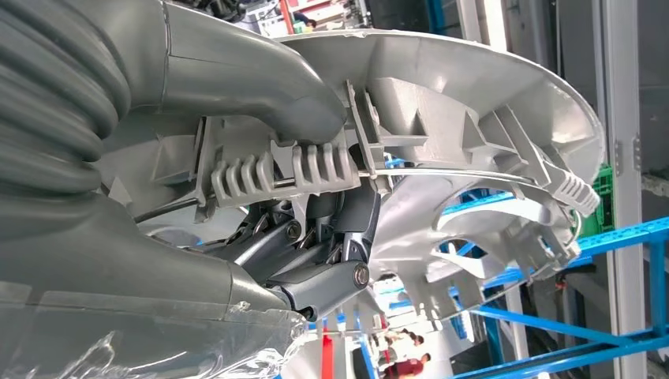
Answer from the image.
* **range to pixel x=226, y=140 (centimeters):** 12
